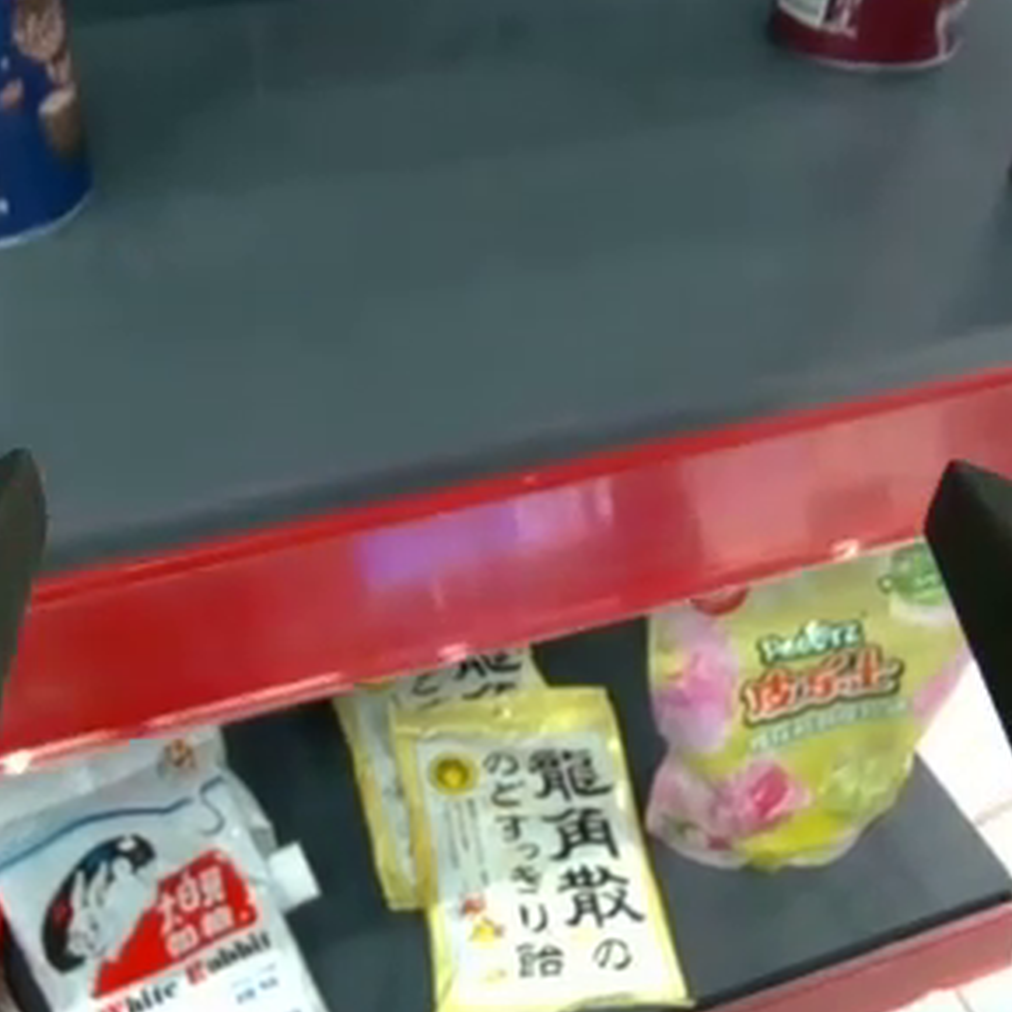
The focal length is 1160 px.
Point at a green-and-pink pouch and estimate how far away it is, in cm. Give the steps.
Location: (796, 716)
Edge pixels: (664, 754), (943, 684)
Apparent span = √((943 − 664)² + (754 − 684)²) = 288 px
Physical span ≈ 14.2 cm
Distance from the camera = focal length × physical span ÷ apparent span = 1160 × 14.2 ÷ 288 = 57.2 cm
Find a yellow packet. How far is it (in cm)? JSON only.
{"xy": [523, 852], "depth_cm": 61.6}
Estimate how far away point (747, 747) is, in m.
0.58
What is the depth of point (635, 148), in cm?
36.1
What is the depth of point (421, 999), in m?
0.59
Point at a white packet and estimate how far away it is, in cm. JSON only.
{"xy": [148, 933], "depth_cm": 57.1}
